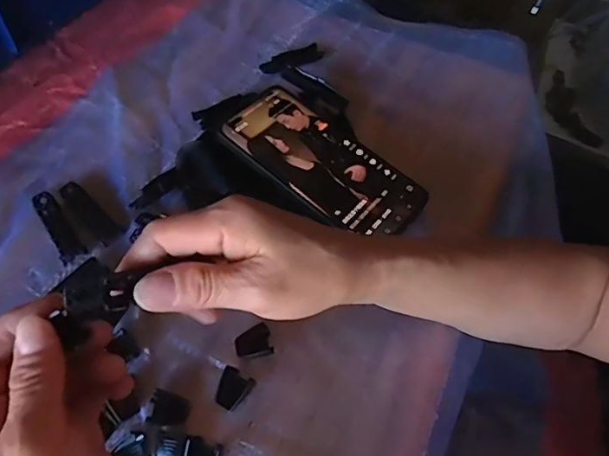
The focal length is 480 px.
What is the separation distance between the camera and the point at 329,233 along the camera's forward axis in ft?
0.812

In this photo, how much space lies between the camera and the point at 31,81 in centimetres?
44.4

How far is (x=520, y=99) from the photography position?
1.589 ft

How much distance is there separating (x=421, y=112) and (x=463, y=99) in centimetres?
4.9

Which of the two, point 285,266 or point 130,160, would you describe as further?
point 130,160

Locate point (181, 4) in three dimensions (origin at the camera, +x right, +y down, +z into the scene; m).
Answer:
(-0.134, -0.244, 0.516)

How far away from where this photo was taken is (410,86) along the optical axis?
0.475 meters

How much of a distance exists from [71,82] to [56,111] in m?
0.033

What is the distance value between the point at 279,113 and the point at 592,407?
34.7 cm

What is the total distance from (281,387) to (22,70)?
0.382m

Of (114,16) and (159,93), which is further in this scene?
(114,16)

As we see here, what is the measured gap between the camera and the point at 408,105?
457 mm

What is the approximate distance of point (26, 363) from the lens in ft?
0.676

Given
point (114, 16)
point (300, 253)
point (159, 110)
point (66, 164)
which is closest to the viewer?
point (300, 253)

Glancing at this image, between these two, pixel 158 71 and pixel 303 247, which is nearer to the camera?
pixel 303 247

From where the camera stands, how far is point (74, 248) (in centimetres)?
34.6

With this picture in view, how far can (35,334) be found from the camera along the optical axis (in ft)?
0.695

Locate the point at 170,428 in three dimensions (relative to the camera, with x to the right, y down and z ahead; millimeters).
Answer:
(-78, 117, 288)

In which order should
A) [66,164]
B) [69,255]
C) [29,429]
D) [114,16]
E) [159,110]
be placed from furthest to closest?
1. [114,16]
2. [159,110]
3. [66,164]
4. [69,255]
5. [29,429]

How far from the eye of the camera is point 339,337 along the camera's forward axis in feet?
1.070

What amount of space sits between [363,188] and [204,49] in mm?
236

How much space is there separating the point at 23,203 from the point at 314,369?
0.819ft

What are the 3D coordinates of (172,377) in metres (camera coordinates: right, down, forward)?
(-0.082, 0.093, 0.307)
